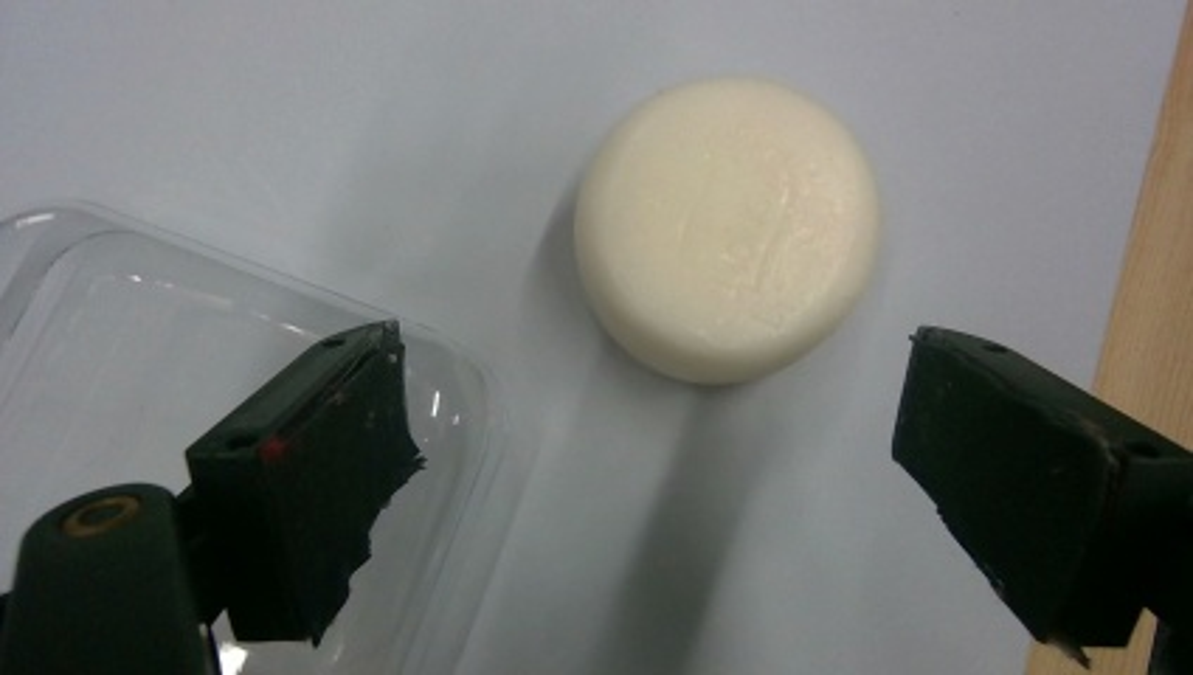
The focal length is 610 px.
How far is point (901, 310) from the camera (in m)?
0.158
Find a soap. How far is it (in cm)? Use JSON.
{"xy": [727, 223], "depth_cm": 12.6}
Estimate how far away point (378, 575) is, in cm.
14.9
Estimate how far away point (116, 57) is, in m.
0.177
